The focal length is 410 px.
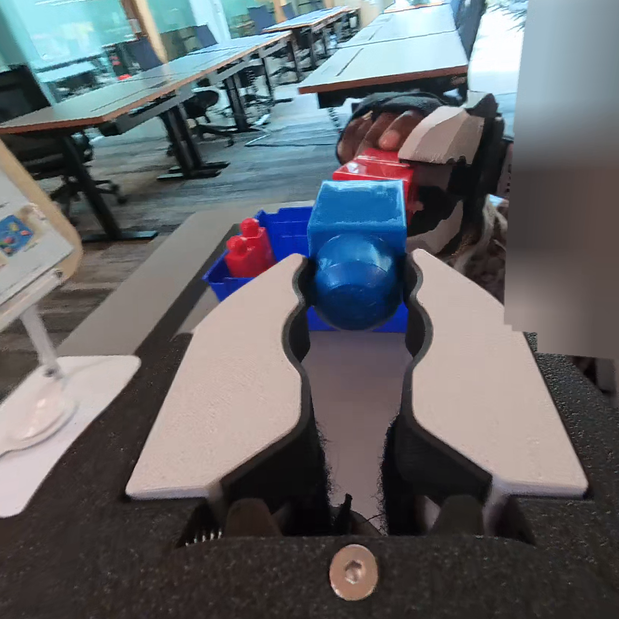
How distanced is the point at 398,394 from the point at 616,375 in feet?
0.720

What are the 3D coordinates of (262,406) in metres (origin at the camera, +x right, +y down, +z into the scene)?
(-0.008, 0.018, 0.079)

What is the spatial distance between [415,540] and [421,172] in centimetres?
20.0

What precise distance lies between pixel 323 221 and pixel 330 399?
0.394 metres

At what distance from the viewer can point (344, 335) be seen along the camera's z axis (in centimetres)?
57.4

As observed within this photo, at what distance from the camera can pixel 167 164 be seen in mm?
3976

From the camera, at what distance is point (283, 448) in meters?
0.071

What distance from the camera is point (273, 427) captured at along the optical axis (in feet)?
0.245

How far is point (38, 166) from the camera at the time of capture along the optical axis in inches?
118.03

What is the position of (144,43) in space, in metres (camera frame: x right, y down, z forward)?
(-1.440, -2.405, 3.768)

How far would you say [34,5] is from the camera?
4.644 meters

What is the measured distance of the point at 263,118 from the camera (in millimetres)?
4242

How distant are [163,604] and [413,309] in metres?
0.072

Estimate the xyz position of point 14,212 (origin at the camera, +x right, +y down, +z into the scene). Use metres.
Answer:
(-0.339, -0.116, 0.522)

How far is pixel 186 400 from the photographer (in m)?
0.082

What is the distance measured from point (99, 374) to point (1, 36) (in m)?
5.909

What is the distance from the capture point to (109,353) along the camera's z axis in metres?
0.664

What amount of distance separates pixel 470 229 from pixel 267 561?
28.0 cm
